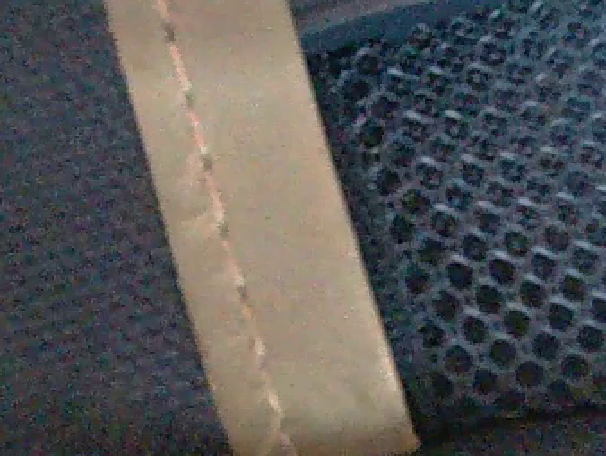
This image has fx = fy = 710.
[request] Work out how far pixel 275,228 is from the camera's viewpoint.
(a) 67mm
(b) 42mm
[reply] (a) 67mm
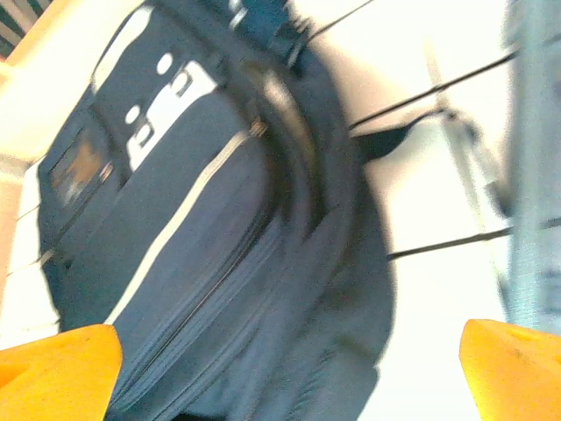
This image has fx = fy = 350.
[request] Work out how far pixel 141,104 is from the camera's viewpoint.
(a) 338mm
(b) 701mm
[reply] (a) 338mm
